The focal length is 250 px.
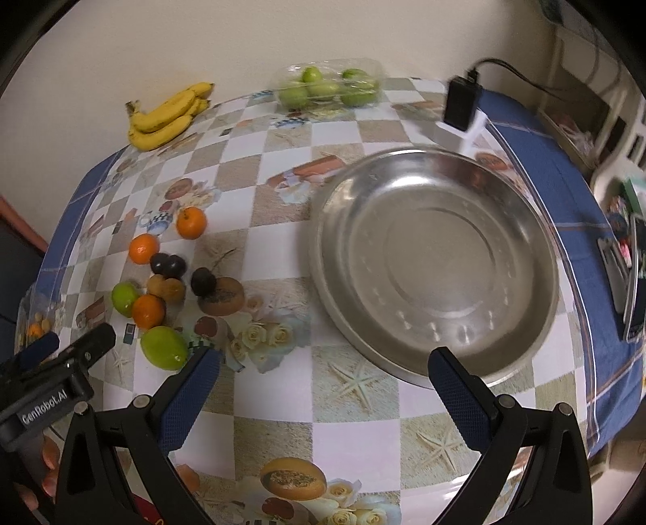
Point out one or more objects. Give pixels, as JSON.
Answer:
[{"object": "cord", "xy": [474, 75]}]

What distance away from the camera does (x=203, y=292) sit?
0.22 meters

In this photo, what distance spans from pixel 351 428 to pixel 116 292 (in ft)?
0.91

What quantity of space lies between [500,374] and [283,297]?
0.611 ft

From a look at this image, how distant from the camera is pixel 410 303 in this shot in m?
0.20

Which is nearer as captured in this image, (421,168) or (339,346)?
(339,346)

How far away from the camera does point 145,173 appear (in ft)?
1.14

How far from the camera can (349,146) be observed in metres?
0.28

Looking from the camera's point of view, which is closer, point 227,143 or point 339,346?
point 339,346

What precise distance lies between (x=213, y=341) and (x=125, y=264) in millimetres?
200

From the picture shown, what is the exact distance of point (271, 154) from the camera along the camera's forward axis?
0.29 metres

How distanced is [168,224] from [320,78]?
0.36 meters

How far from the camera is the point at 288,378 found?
7.26 inches

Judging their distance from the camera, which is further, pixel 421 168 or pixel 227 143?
pixel 227 143

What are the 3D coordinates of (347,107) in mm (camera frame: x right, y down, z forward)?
(41, -272, 327)

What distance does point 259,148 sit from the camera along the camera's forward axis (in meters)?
0.30

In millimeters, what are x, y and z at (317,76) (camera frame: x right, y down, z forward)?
(-8, -364, 339)

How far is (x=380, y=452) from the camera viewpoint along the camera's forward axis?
0.488ft
